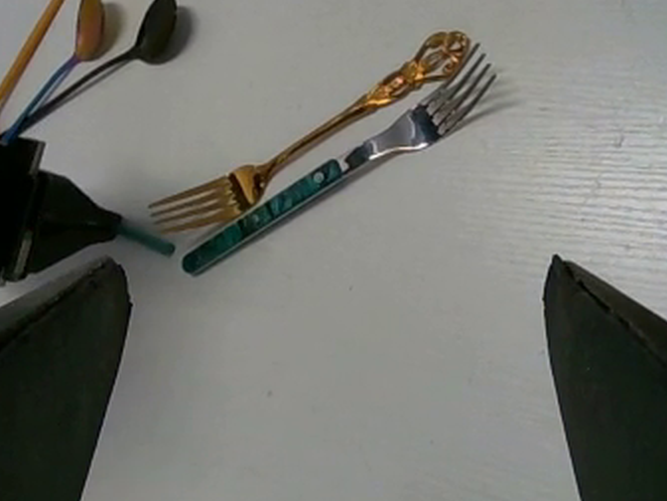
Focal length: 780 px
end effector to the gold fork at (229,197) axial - 0.200 meters
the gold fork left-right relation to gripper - left
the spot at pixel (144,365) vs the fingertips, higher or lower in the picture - lower
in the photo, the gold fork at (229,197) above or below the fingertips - above
